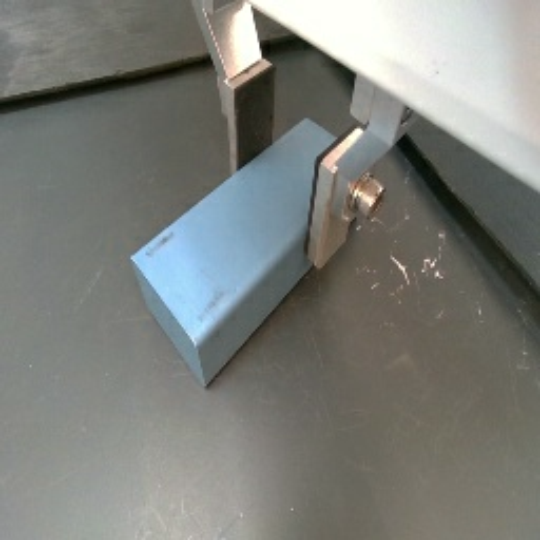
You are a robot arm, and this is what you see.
A string stretched from the surface at (475, 452) to the surface at (157, 102) would measure 23 cm.
Along the optical axis, the surface at (425, 214) is offset behind the surface at (414, 336) by 4 cm.
The surface at (157, 102) sits deeper in the scene than the surface at (452, 110), by 16 cm.
The distance from the camera to the surface at (199, 180) is 18 cm.
A string stretched from the surface at (452, 110) to the surface at (414, 336) would measure 9 cm.
Going straight from the surface at (338, 519) to the surface at (199, 180) covers 14 cm.
Measured from the camera, the surface at (338, 519) is 10 cm away.
